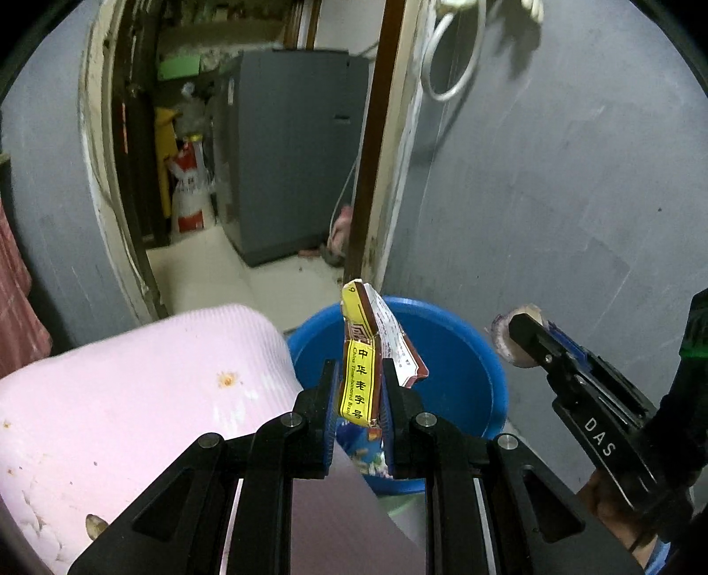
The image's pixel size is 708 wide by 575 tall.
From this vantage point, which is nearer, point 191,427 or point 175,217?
point 191,427

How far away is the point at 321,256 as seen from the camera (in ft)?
3.906

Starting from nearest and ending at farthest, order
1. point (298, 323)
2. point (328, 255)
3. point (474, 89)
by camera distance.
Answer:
point (474, 89) → point (298, 323) → point (328, 255)

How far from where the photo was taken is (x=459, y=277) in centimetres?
75.3

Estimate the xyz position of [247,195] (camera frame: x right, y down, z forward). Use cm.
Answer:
(-37.3, -35.7, 84.4)

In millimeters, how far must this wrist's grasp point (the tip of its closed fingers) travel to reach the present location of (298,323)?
792

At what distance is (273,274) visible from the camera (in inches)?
41.96

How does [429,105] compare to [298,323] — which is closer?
[429,105]

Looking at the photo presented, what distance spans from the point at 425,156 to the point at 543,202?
0.354 meters

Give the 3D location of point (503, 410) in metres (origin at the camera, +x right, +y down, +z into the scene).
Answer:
(0.165, 0.125, 0.251)

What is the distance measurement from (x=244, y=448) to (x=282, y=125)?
94.5 cm

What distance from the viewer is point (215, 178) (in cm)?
113.7

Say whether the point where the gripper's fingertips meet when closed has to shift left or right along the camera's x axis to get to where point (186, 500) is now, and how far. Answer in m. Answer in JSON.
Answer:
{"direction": "left", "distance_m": 0.041}

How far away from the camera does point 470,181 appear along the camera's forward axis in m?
0.619

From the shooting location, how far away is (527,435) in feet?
2.060

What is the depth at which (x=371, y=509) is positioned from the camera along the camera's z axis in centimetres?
11.4

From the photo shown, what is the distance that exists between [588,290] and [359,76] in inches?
39.83

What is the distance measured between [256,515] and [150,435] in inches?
5.55

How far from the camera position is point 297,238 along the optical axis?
1.092 m

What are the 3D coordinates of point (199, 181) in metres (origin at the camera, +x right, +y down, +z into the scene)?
(-0.798, -0.599, 1.139)

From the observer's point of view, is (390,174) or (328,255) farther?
(328,255)

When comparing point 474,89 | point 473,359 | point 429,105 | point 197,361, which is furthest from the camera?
point 429,105

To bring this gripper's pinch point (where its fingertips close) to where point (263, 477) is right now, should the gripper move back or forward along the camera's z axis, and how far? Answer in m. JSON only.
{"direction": "back", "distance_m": 0.081}

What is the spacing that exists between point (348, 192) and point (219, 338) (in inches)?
38.79

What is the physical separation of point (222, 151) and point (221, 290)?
1.895 ft

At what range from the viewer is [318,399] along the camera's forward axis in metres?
0.085

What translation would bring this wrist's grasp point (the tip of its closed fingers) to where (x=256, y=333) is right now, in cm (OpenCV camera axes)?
(-7.7, -0.7, 7.2)
